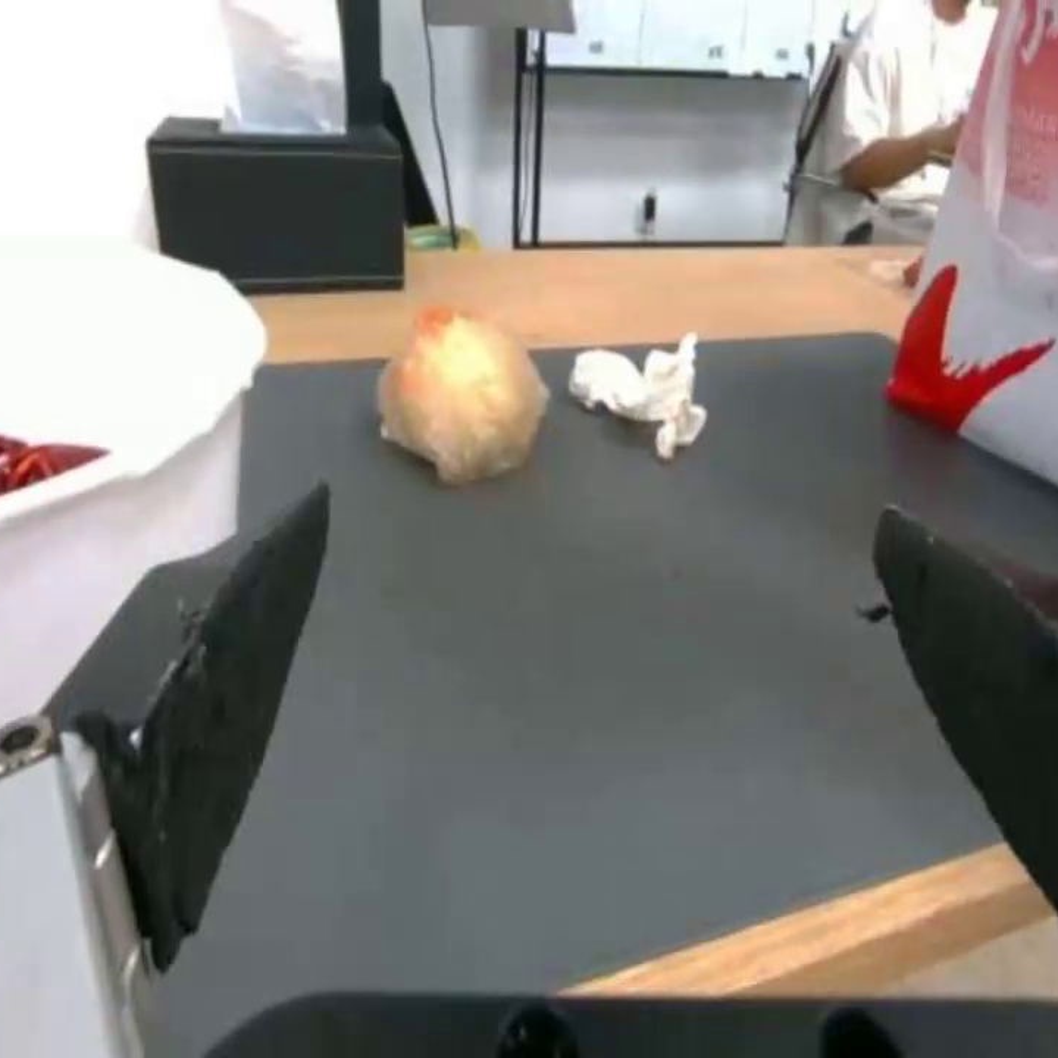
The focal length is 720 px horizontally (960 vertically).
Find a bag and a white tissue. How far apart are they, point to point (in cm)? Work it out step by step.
Bag: at (288, 46), depth ≈ 56.8 cm
White tissue: at (656, 394), depth ≈ 42.0 cm
Gap across the image ≈ 35.2 cm
Depth gap = 56.8 - 42.0 = 14.8 cm
Distance = sqrt(gap across the image^2 + depth gap^2) = sqrt(35.2^2 + 14.8^2) = 38.2 cm
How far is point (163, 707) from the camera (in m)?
0.079
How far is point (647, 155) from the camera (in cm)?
321.7
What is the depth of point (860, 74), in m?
2.066
